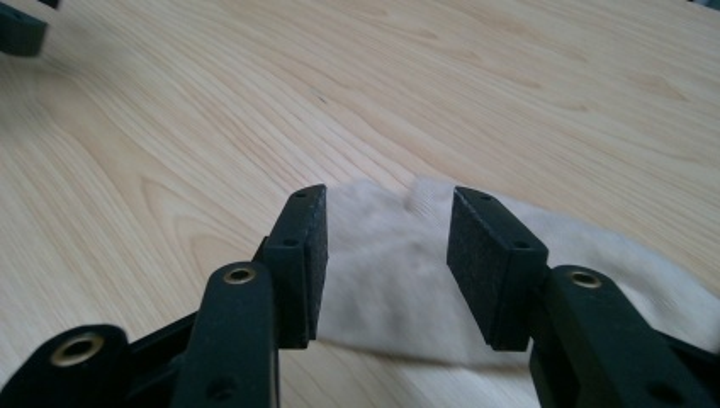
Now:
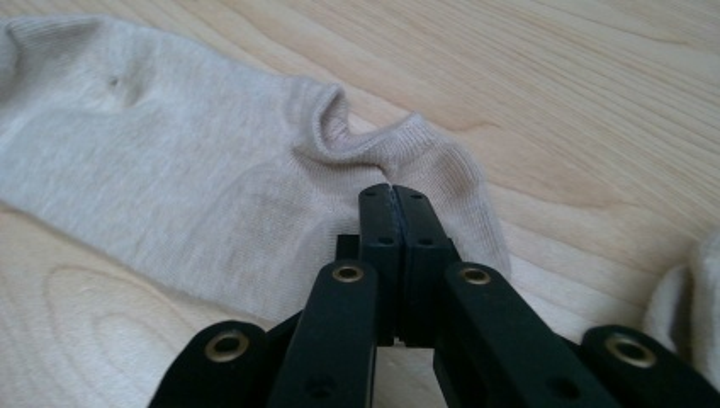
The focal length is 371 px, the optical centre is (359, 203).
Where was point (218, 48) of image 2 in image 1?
[343, 137]
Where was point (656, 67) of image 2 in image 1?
[670, 177]
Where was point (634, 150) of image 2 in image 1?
[654, 237]
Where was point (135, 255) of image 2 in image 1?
hidden
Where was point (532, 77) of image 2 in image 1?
[573, 176]
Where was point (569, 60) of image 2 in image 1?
[601, 166]
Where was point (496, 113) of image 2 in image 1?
[546, 200]
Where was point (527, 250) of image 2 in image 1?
hidden
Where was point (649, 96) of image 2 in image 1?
[665, 198]
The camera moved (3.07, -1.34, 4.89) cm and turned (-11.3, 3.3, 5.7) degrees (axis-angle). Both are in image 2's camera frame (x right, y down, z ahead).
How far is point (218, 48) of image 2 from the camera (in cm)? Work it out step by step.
Same point in image 1: (343, 137)
Lens distortion: small
With the camera's turn undone = (343, 137) rotated by (11.3, -3.3, -5.7) degrees = (309, 60)
Disparity in x = 309 - 218 = 91 px
Pixels from centre = 309 - 359 = -50 px
Depth = (focal length * move right - pixels from centre * move ahead) / disparity = (371 * 3.07 - (-50) * 4.89) / 91 = (1138.97 - (-244.5)) / 91 = 1383.47 / 91 = 15.2 cm
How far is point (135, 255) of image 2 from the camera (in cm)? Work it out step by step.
Same point in image 1: hidden, so can't triangulate
Estimated depth: about 10.7 cm
